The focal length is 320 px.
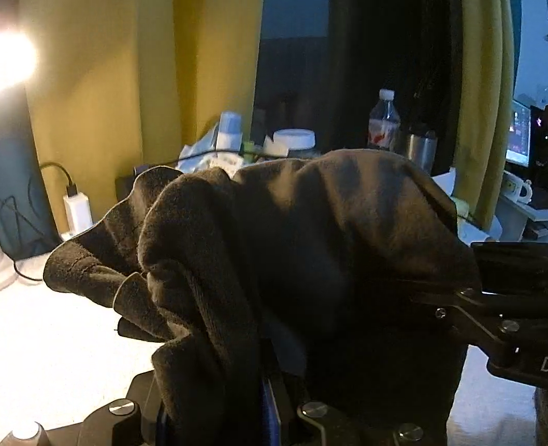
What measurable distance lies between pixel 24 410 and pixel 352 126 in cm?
111.8

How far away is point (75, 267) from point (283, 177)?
96mm

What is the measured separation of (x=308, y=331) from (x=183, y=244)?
0.214ft

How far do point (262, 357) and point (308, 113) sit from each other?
883 mm

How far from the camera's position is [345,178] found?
14.3 cm

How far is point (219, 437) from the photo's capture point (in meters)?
0.080

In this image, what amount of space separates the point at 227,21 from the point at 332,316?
405 mm

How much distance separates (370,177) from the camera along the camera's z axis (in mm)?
142

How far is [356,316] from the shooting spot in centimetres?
13.7

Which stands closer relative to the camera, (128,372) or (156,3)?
(128,372)

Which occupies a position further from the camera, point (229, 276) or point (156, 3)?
point (156, 3)

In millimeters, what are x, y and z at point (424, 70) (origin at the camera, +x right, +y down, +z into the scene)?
(494, -494, 855)

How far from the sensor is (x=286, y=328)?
0.126 metres

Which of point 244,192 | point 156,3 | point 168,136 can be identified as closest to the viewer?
point 244,192

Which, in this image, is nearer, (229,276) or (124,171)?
(229,276)

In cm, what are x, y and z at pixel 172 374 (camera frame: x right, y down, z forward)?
(-2.7, 4.2, 7.8)

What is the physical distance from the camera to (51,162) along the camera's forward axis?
341 mm

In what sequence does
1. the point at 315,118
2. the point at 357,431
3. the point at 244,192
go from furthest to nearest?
the point at 315,118
the point at 244,192
the point at 357,431

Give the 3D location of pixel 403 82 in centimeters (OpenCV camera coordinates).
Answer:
(43.5, -46.4, 91.5)

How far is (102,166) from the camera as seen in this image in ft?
1.283

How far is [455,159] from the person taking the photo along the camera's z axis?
0.739 meters

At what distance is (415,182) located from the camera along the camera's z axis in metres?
0.145

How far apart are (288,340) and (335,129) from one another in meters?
0.966
